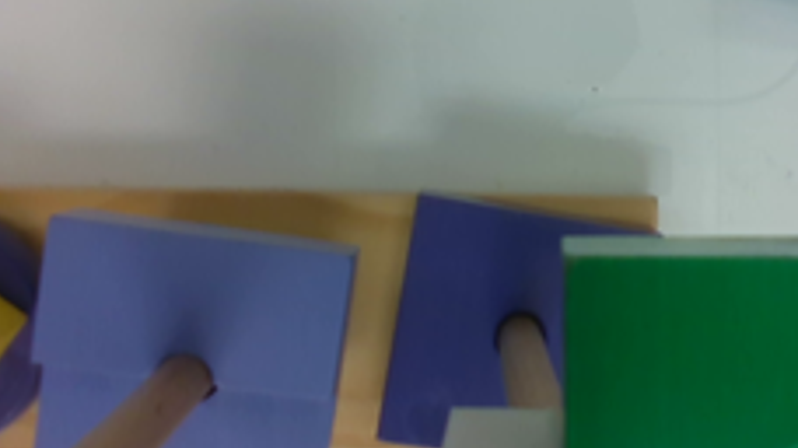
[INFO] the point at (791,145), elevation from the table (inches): 0.0
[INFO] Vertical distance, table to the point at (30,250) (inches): 1.1
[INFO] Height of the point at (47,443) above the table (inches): 3.3
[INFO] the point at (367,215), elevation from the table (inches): 0.8
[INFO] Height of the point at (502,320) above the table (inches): 1.5
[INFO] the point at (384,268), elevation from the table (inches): 0.9
